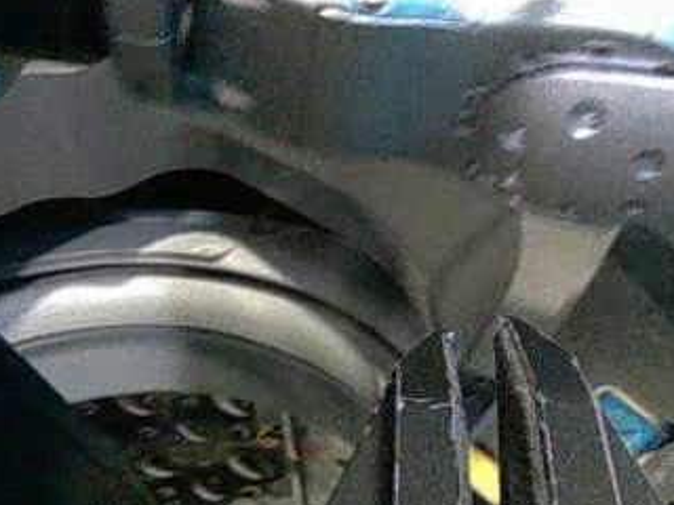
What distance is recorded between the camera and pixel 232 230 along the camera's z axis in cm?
46.3

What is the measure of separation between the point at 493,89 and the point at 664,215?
0.03 m

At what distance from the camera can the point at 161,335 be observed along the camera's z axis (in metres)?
0.47

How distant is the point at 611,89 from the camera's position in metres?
0.12

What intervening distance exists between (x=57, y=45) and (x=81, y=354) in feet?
1.15

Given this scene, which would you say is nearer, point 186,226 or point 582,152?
point 582,152

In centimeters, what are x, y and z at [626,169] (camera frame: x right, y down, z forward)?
(4.2, -1.2, 12.4)

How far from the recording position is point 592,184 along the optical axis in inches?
4.99

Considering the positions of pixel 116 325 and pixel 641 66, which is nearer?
pixel 641 66

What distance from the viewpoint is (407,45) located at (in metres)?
0.11

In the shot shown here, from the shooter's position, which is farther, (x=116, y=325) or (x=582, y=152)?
(x=116, y=325)

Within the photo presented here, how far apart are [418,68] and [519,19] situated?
1.5 cm

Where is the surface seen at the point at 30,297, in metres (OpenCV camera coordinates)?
(-0.153, 0.023, 0.433)

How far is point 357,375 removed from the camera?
46.7 centimetres

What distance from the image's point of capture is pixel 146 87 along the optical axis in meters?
0.13

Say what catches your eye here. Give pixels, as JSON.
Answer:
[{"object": "drum", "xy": [209, 436]}]

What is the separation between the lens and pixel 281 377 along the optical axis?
0.48m

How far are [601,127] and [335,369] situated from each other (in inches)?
14.15
